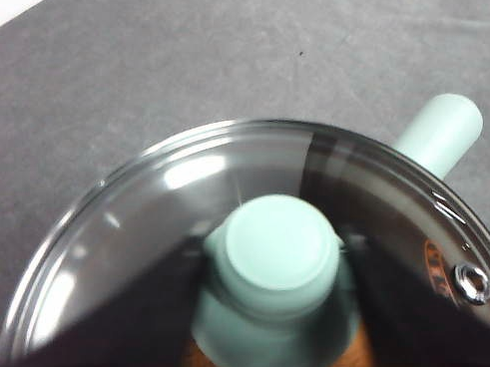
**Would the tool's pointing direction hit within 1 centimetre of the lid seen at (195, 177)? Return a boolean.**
False

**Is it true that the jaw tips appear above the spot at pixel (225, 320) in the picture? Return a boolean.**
True

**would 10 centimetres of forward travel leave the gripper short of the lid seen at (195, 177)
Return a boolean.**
False

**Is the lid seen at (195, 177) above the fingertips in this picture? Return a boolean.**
True

